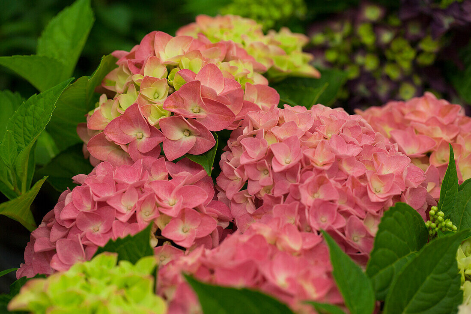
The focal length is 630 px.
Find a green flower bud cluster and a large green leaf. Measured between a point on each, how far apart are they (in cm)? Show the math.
Green flower bud cluster: at (438, 222), depth ~ 43.7 cm
Large green leaf: at (30, 131), depth ~ 47.6 cm
Offset across the image ~ 30.2 cm
Depth offset = 47.6 - 43.7 = 3.9 cm
Straight-line distance = sqrt(offset across the image**2 + depth offset**2) = sqrt(30.2**2 + 3.9**2) = 30.5 cm
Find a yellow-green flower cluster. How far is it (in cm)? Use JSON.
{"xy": [258, 44], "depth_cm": 57.2}
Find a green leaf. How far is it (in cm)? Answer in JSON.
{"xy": [395, 245], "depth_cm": 40.5}
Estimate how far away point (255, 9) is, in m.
0.766
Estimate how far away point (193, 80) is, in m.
0.449
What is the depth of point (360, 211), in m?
0.424
